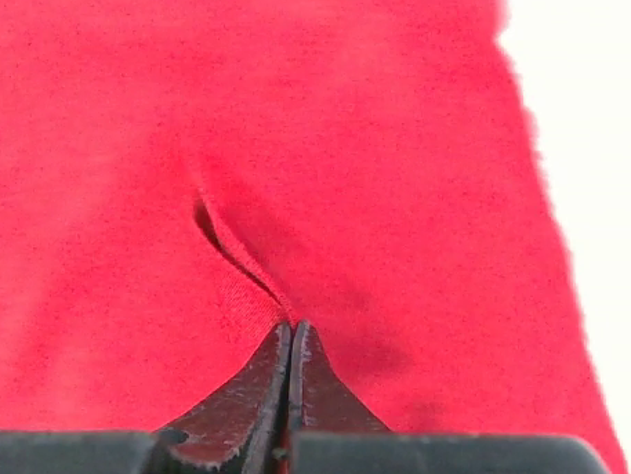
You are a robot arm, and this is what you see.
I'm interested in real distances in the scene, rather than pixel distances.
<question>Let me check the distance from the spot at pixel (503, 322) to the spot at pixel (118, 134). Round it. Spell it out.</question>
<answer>fourteen centimetres</answer>
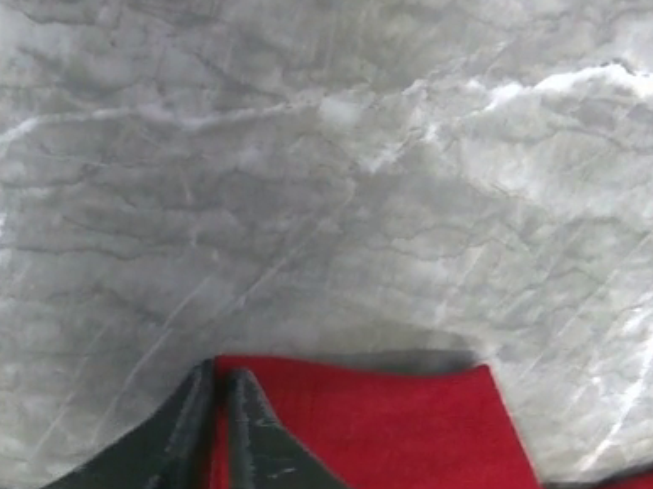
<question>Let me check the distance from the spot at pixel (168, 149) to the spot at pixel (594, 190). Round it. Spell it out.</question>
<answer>ten centimetres</answer>
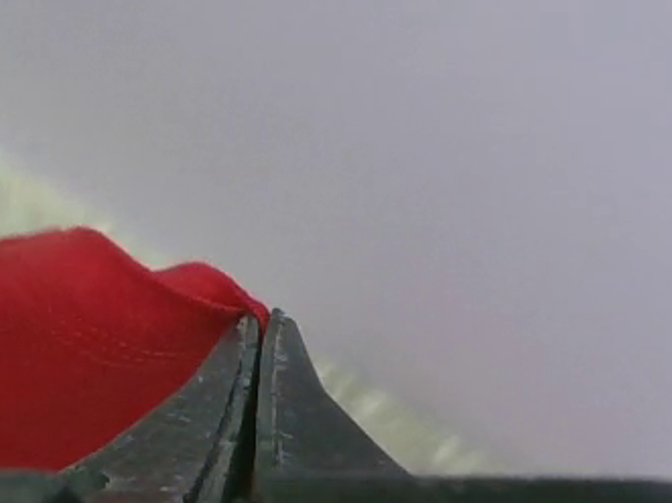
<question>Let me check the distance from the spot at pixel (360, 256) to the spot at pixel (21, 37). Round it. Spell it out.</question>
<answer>twenty-five centimetres</answer>
